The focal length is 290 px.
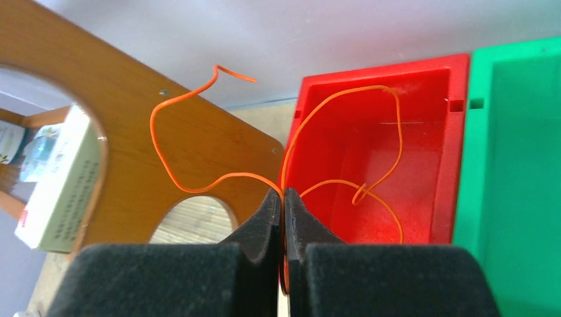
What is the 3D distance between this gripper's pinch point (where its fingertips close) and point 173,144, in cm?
10.9

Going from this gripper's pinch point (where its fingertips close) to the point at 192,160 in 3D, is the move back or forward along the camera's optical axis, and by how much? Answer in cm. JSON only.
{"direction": "forward", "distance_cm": 7.9}

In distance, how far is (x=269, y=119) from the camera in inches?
14.00

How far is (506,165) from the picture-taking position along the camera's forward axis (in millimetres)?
198

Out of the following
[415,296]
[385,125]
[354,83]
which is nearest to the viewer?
[415,296]

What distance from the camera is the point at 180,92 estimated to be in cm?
21.9

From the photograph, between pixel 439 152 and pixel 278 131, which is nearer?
pixel 439 152

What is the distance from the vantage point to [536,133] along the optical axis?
0.192 metres

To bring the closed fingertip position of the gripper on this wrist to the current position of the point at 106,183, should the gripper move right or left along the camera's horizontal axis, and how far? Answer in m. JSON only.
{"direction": "left", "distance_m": 0.111}

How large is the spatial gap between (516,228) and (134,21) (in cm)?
33.9

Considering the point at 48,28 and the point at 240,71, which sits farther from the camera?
the point at 240,71

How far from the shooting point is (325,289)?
31mm

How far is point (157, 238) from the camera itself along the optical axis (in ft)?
1.390

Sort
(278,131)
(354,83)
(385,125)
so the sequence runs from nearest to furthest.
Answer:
(354,83)
(385,125)
(278,131)

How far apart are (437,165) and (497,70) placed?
8.7 centimetres

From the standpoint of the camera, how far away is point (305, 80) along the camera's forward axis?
23.3 centimetres

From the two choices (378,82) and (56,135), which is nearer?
(378,82)

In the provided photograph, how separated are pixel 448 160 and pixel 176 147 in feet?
0.596

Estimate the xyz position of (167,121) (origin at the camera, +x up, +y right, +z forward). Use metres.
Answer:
(0.031, -0.087, 0.211)

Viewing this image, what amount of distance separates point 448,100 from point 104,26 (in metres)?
0.300

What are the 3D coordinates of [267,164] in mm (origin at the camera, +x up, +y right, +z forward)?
(-1, -19, 300)

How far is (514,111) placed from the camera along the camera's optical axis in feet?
0.612

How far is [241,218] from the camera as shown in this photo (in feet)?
0.897

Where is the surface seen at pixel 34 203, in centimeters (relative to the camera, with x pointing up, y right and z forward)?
(-2.8, -17.0, 19.2)

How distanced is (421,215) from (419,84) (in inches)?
3.94

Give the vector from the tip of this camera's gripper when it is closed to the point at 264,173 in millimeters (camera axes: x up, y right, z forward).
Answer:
(5, -21, 147)

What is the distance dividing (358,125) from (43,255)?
853 millimetres
